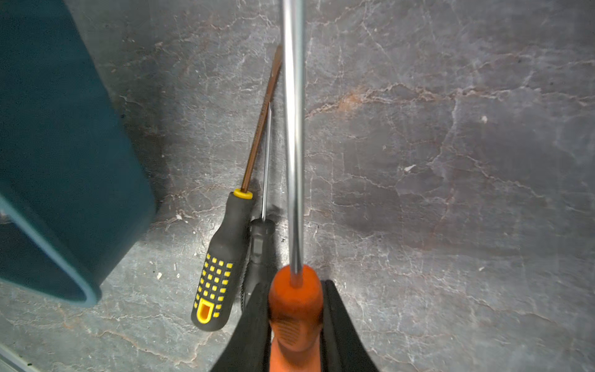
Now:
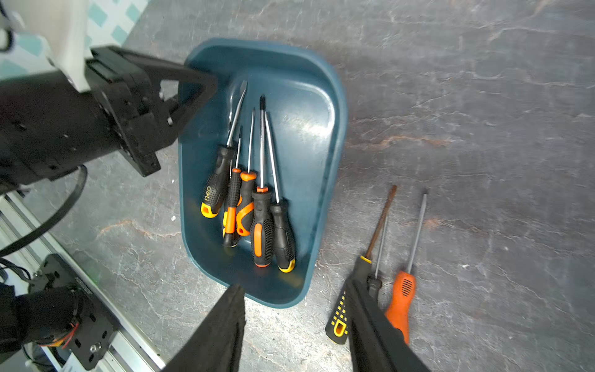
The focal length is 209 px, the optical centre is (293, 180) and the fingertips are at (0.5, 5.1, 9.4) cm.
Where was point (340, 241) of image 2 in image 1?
[208, 172]
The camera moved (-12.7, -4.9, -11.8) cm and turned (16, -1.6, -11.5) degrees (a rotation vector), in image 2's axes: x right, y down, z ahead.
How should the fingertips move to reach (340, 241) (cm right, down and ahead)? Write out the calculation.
Match in image 1: (208, 172)
Lens distortion: small
Without the rotation = (208, 172) rotated by (-16, 1.6, 11.5) degrees = (211, 214)
Shift in x = 211 - 340 = -129 px
Pixels from centre = 211 - 293 = -82 px
Depth = (focal length · move right - pixels from centre · move ahead) / shift = (209 · (-12.7) - (-82) · (-11.8)) / (-129) = (-2654.3 - 967.6) / (-129) = -3621.9 / (-129) = 28.1 cm
Right of the camera ≈ 6.3 cm
Down from the camera ≈ 7.7 cm
From the fingertips = (right, down, depth) - fingertips = (6.3, 7.7, 28.1) - (0.5, 5.1, 9.4) = (5.8, 2.6, 18.7) cm
Between the fingers? no
